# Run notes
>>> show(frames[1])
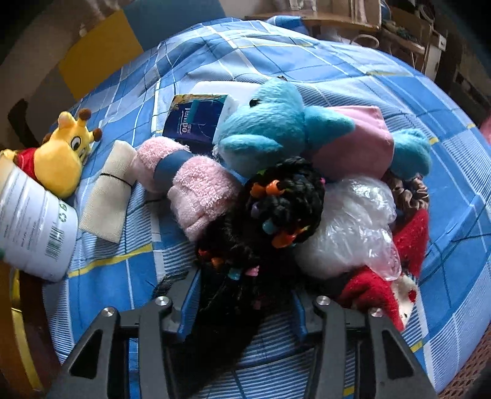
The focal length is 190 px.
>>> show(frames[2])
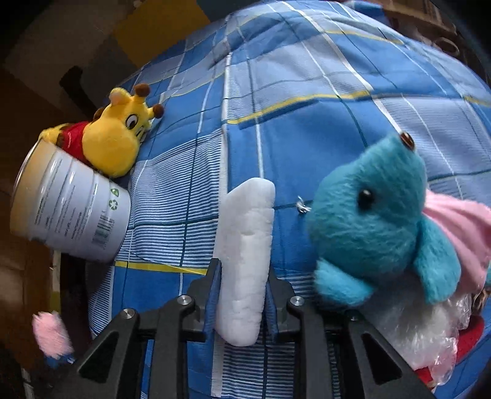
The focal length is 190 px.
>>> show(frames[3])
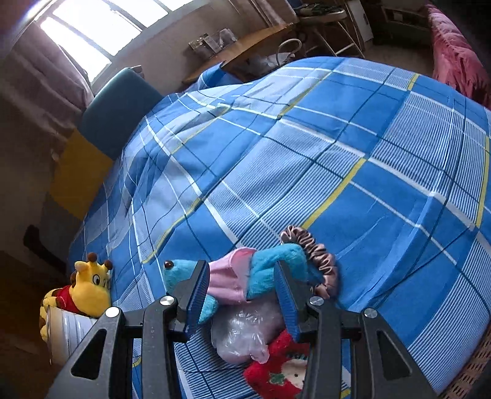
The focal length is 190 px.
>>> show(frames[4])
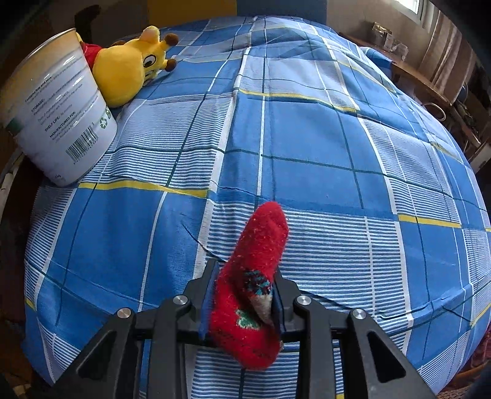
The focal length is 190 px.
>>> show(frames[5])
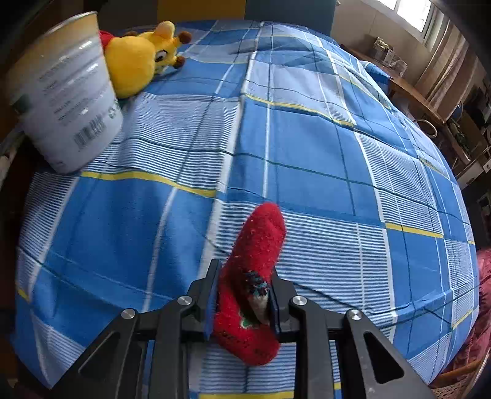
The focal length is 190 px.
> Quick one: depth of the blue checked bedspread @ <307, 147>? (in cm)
19.1
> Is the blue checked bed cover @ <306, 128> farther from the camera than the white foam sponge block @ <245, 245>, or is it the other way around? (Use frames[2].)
blue checked bed cover
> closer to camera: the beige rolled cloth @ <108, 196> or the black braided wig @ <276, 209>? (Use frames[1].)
black braided wig
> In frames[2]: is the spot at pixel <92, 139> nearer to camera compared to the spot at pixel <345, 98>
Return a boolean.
False
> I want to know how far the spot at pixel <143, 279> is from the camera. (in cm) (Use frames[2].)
17.1
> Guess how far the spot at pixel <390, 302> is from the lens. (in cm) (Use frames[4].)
10.1
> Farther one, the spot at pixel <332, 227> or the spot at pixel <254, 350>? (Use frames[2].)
spot at pixel <254, 350>
